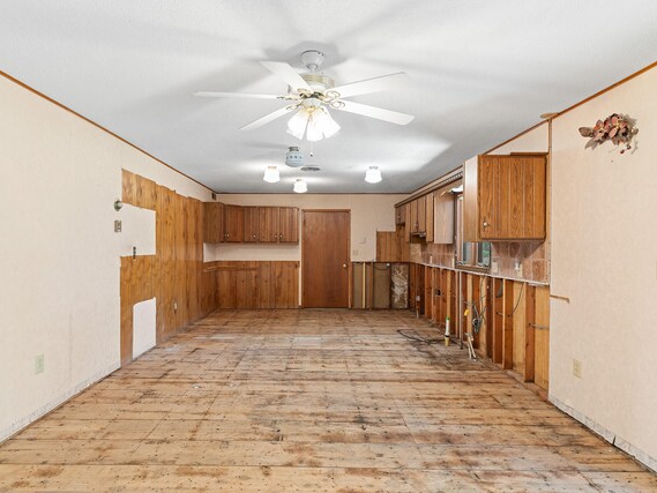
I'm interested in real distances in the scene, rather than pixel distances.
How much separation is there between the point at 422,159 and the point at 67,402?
13.7 ft

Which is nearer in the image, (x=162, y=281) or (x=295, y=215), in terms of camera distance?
(x=162, y=281)

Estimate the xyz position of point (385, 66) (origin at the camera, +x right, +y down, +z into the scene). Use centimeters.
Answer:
(32, -102, 238)

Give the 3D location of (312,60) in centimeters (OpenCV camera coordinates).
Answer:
(-9, -98, 222)

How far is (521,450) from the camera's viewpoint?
2.56m

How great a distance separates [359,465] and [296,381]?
147 cm

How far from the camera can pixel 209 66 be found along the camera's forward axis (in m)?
2.37

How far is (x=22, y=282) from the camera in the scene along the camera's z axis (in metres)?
2.66

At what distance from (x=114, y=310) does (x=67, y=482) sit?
197 cm

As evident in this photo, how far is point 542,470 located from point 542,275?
164cm

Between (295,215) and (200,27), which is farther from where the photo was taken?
(295,215)

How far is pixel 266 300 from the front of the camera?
7918mm

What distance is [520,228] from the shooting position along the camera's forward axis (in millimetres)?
3471

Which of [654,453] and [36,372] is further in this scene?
[36,372]

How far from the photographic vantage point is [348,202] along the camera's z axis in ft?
26.2

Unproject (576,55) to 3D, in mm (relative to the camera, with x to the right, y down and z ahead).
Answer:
(1318, -1012, 2266)

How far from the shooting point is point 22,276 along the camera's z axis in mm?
2663

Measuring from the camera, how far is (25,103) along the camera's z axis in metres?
2.72

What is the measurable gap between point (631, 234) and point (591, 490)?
143 centimetres

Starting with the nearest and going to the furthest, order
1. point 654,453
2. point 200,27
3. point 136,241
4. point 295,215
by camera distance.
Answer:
point 200,27 → point 654,453 → point 136,241 → point 295,215

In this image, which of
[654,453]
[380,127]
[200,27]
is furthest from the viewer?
[380,127]

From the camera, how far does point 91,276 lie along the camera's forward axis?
349 centimetres

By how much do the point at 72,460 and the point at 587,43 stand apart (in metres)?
3.56
